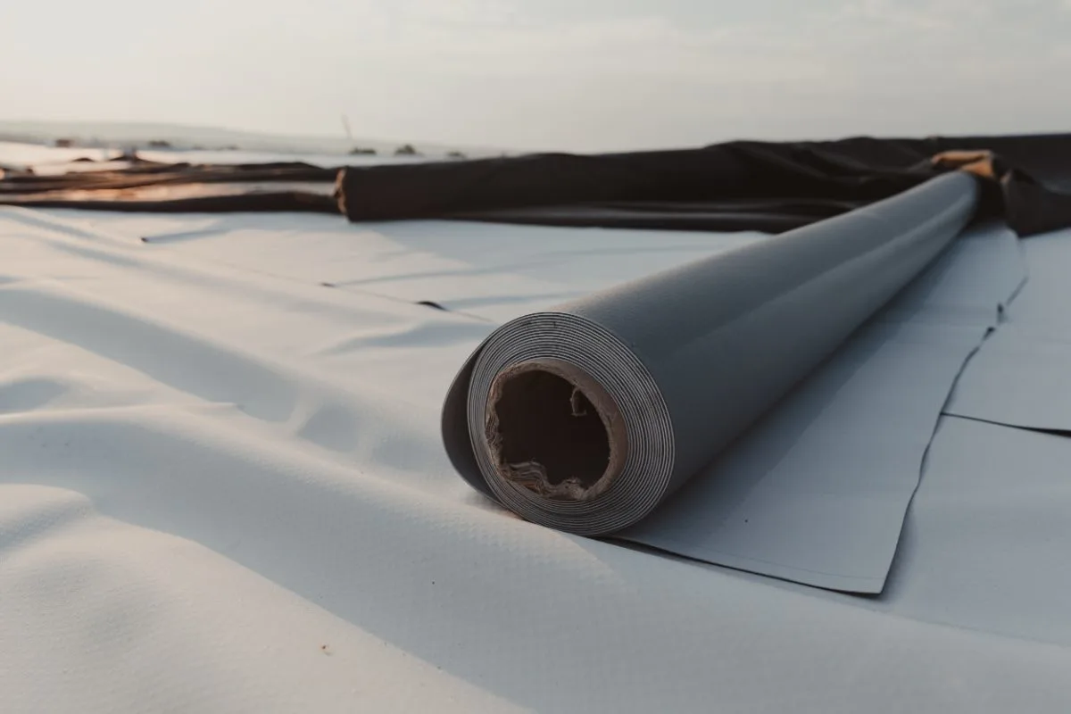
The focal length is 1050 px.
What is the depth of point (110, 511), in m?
0.714
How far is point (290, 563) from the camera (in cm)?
65.6
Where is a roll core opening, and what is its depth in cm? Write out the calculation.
Location: (555, 430)
Endpoints: (496, 376), (611, 483)
Span in the image = √((611 − 496)² + (483 − 376)²) = 157 px
Real span ≈ 10.8 cm
Distance = focal length × real span / span in the image = 1050 × 10.8 / 157 = 72.2 cm
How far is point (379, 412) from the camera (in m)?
0.865
